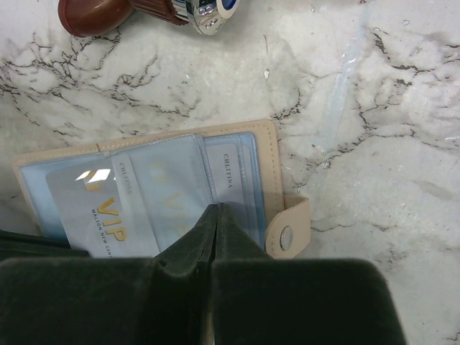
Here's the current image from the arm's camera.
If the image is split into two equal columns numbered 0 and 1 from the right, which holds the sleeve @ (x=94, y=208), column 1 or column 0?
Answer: column 1
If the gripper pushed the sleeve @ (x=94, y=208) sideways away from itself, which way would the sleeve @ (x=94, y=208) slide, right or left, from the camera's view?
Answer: left
